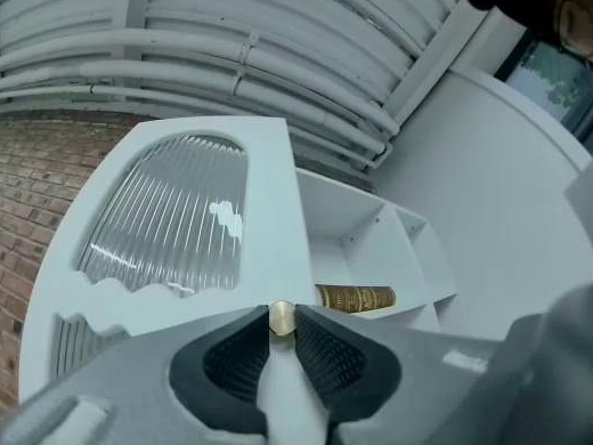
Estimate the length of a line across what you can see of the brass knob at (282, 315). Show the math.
Physical span ≈ 2.0 cm
Edge pixels: (282, 301), (282, 336)
Apparent span = 336 - 301 = 35 px
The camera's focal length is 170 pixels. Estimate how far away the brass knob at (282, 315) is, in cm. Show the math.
Distance = focal length × physical span / apparent span = 170 × 2.0 / 35 = 9.7 cm
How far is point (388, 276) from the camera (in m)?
0.458
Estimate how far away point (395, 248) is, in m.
0.460
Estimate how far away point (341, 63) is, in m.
0.894
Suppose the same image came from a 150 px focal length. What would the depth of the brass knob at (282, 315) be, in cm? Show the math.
Distance = focal length × physical span / apparent span = 150 × 2.0 / 35 = 8.6 cm
